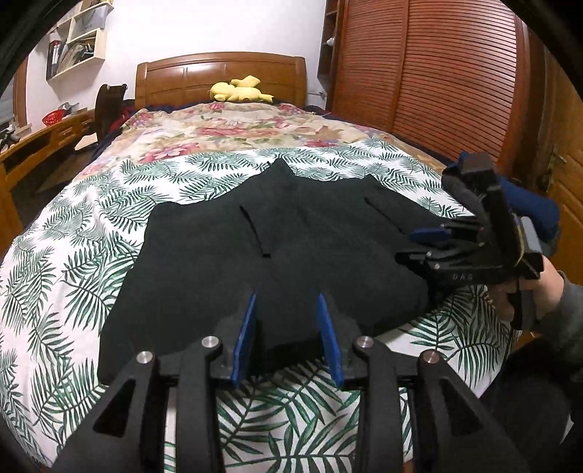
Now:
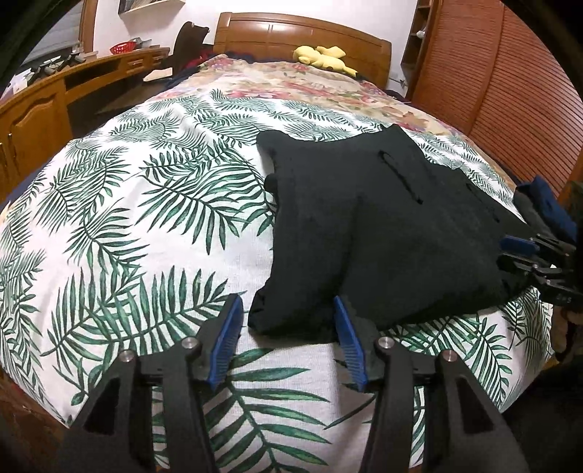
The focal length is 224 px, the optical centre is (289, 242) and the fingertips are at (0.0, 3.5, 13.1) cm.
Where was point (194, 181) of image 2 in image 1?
[97, 278]
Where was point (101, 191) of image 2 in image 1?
[40, 296]
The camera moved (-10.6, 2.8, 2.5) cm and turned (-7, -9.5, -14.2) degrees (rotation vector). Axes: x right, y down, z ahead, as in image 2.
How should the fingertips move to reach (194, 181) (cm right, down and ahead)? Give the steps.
Match in image 1: (97, 278)
Lens distortion: too large to triangulate
Estimated depth ≈ 20.8 cm
Right of the camera ≈ -9.7 cm
Down from the camera ≈ -6.2 cm
Offset = (right, down, depth) − fingertips = (-9.7, -6.2, 20.8) − (0.0, 3.5, 13.1) = (-9.7, -9.7, 7.7) cm
Between the fingers? no
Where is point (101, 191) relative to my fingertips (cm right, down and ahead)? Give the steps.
Match in image 1: (40, 296)
Lens distortion: too large to triangulate
Estimated depth ≈ 17.9 cm
Right of the camera ≈ -21.0 cm
Down from the camera ≈ -5.6 cm
Offset = (right, down, depth) − fingertips = (-21.0, -5.6, 17.9) − (0.0, 3.5, 13.1) = (-21.0, -9.1, 4.8) cm
Between the fingers? no
